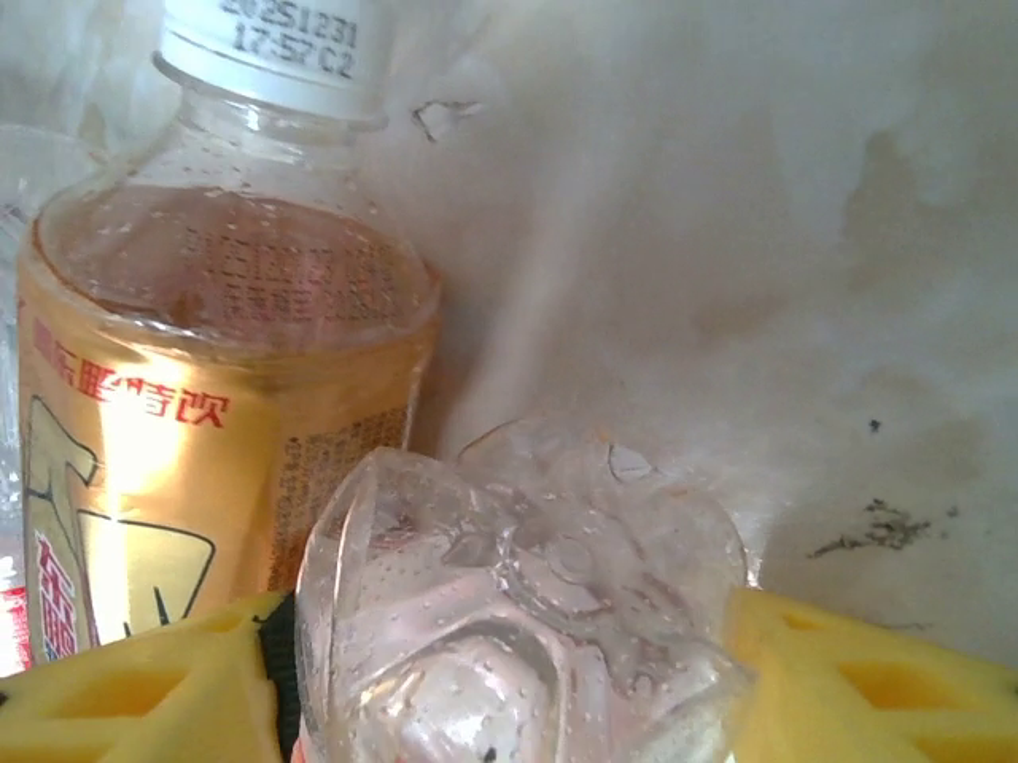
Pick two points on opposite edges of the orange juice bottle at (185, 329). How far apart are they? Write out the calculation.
Actual span ~ 6.1 cm
Edge pixels: (20, 331), (437, 326)
Span in pixels = sqrt((437 - 20)**2 + (331 - 326)**2) = 417 px
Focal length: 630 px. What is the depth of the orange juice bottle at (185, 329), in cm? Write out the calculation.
Depth = focal length * actual span / span in pixels = 630 * 6.1 / 417 = 9.2 cm
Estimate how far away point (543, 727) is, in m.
0.069
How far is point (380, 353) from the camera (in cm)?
9.5
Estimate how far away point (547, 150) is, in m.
0.104
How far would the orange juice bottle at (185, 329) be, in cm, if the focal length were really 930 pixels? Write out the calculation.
Depth = focal length * actual span / span in pixels = 930 * 6.1 / 417 = 13.6 cm
